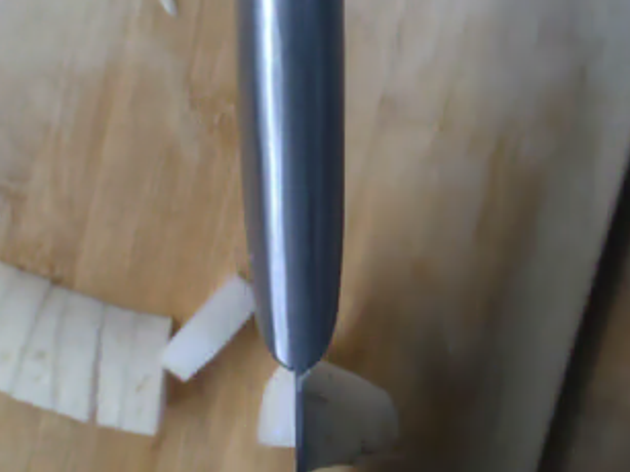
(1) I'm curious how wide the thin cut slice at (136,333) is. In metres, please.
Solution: 0.020 meters.
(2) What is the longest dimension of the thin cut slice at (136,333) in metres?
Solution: 0.036 meters.
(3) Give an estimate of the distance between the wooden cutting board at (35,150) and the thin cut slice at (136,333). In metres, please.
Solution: 0.065 meters.
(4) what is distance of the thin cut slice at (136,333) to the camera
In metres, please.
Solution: 0.284 meters.
